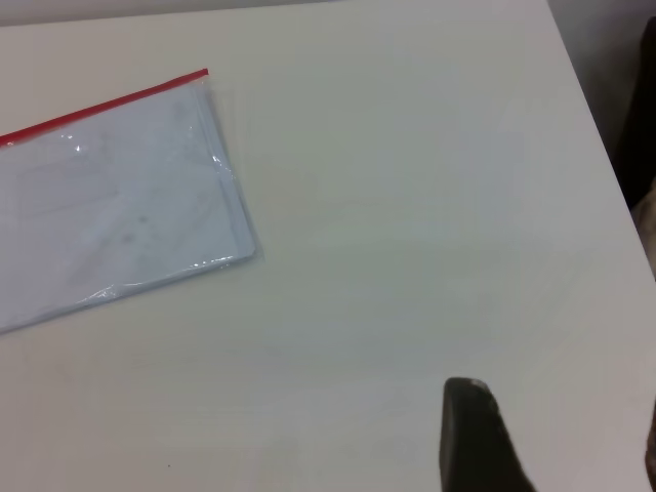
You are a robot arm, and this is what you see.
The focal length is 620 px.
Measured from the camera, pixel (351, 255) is 22 inches away.
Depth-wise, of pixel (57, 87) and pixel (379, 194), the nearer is pixel (379, 194).
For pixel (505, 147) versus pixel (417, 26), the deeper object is pixel (417, 26).
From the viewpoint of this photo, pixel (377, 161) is 24 inches away.
